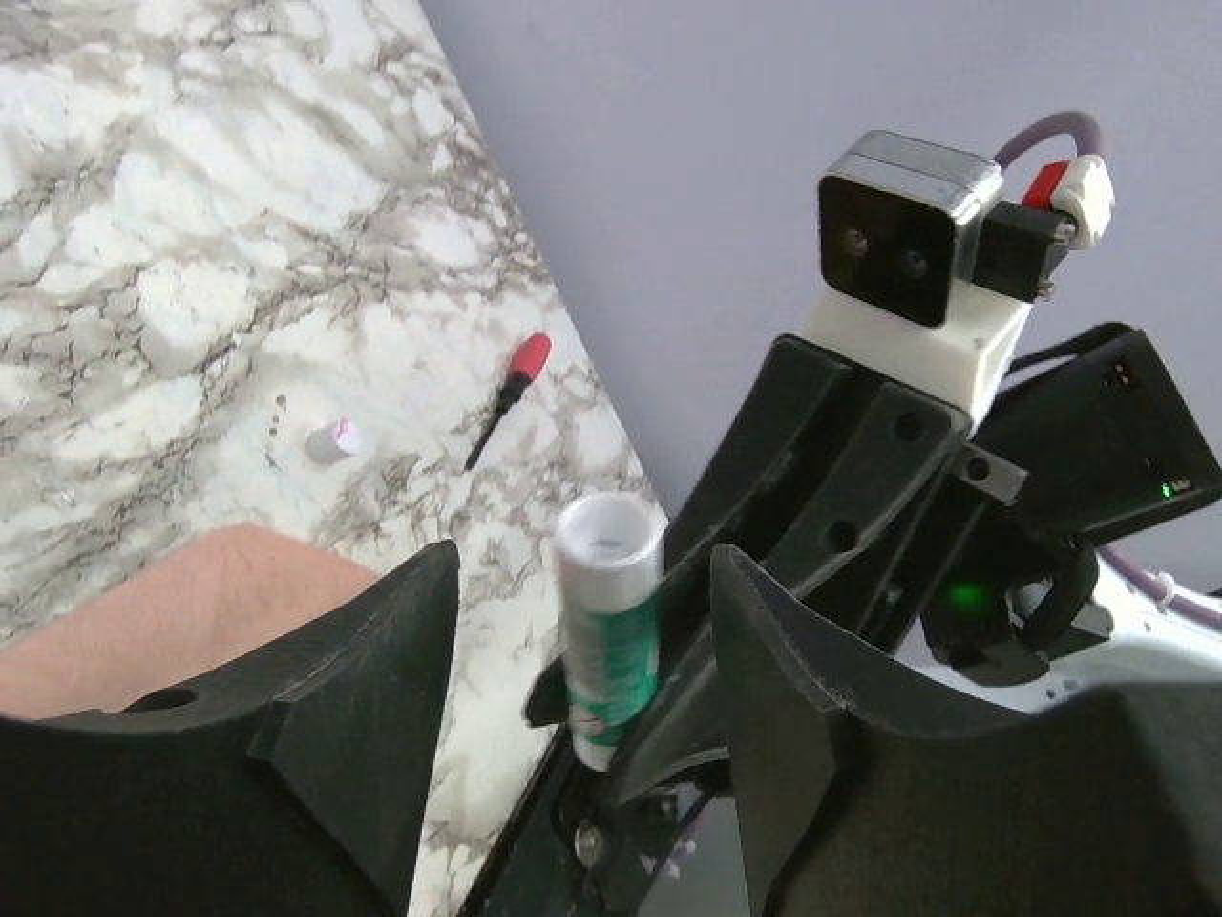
Before I do anything, I need to know how wide the glue stick seen at (611,631) is.
2.0 cm
What is the true 3D distance from the glue stick seen at (611,631) to the small white cap seen at (335,438)?
28.9 cm
